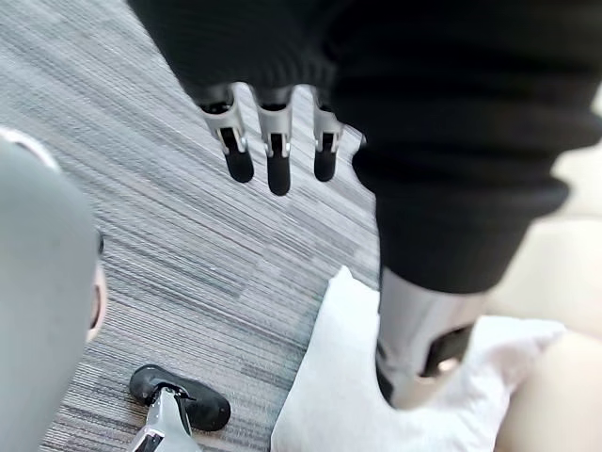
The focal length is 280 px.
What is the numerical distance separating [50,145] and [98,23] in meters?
0.253

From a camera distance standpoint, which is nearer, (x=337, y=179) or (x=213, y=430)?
(x=213, y=430)

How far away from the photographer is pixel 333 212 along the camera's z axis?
2.228ft

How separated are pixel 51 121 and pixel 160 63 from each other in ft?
0.720

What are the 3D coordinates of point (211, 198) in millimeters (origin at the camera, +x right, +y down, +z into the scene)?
(-198, -74, 575)

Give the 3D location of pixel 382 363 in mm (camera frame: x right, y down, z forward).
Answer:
(22, 39, 87)

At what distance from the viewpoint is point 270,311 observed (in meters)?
0.585

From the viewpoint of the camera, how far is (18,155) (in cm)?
10.9

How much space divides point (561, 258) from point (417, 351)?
561 millimetres

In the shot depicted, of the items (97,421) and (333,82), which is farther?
(97,421)

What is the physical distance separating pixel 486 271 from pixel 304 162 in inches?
25.01

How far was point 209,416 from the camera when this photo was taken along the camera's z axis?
0.503m

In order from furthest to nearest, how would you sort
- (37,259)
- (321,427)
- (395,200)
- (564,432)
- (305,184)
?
(305,184) → (321,427) → (564,432) → (37,259) → (395,200)

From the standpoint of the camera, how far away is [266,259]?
59.8 cm

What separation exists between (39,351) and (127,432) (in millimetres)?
489

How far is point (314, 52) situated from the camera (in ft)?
0.206

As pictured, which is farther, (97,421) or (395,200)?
(97,421)

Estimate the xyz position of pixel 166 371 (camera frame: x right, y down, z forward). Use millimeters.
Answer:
(-250, 238, 498)

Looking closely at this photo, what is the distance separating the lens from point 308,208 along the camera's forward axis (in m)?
0.655

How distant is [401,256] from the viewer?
0.066 m

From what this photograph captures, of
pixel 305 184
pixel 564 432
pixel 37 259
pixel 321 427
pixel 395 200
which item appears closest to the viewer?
pixel 395 200

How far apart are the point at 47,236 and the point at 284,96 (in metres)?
0.112

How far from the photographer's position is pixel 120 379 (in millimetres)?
472
